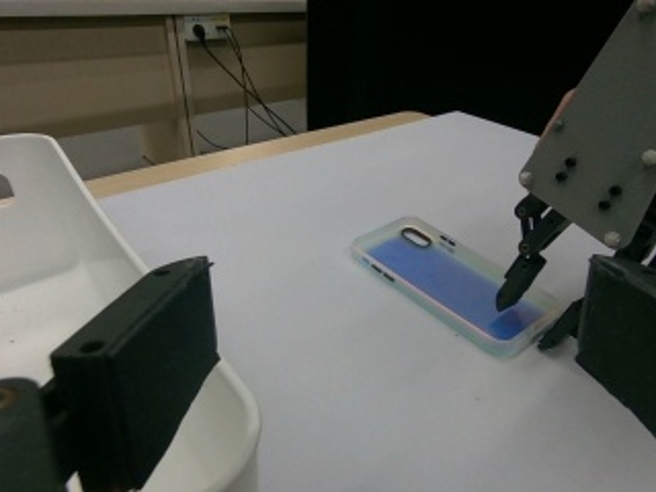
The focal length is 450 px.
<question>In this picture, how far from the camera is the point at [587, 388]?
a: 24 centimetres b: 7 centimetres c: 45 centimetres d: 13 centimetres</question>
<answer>a</answer>
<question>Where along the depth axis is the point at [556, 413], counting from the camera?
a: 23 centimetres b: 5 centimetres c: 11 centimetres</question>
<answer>a</answer>
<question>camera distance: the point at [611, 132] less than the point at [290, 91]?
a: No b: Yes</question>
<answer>b</answer>
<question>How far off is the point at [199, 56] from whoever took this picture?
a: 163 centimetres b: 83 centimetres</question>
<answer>a</answer>
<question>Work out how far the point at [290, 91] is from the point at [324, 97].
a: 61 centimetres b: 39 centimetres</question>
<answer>b</answer>
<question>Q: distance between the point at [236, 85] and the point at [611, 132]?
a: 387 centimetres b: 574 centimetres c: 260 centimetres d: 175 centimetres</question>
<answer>d</answer>
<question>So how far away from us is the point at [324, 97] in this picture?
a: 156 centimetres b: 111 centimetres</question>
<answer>a</answer>
